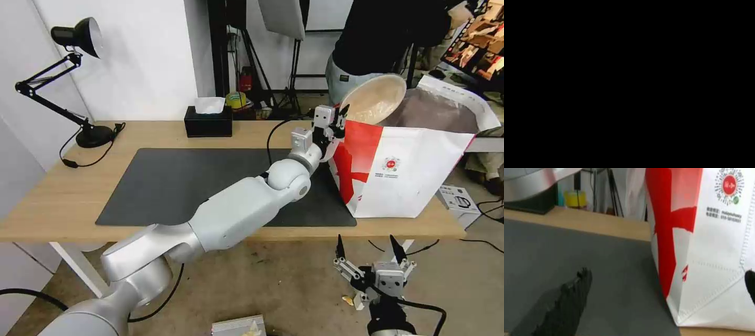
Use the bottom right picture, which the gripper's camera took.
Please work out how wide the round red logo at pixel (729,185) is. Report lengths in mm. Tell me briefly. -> About 21 mm.
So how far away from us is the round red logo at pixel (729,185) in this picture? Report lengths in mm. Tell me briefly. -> Estimated at 263 mm.
